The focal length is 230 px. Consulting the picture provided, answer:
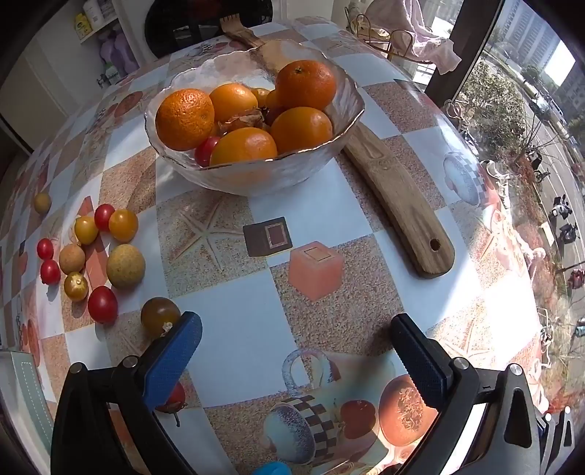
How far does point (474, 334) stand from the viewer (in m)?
0.104

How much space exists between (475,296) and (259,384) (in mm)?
144

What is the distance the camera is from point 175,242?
12.4 cm

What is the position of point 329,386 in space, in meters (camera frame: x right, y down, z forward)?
(0.018, 0.071, 0.101)

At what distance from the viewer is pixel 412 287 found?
0.116m

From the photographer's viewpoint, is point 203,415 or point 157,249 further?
point 157,249

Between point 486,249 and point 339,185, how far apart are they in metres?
0.118

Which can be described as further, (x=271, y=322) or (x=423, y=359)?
(x=271, y=322)

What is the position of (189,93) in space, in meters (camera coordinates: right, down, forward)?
(-0.055, -0.082, 0.089)

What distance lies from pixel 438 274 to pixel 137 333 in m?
0.183

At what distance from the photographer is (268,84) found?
15.1 cm

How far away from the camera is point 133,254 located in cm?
10.5

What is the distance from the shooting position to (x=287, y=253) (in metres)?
0.122

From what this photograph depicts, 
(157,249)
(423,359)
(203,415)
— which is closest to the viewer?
(423,359)

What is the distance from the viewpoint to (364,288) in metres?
0.116

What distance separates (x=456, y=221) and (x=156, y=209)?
20.4 cm

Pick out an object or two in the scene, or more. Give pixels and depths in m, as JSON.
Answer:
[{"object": "table", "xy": [234, 322], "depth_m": 0.111}, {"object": "wooden board", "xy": [402, 205], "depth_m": 0.121}, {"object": "larger speckled round fruit", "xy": [125, 266], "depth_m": 0.100}]

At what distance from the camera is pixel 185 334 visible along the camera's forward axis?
0.089 metres
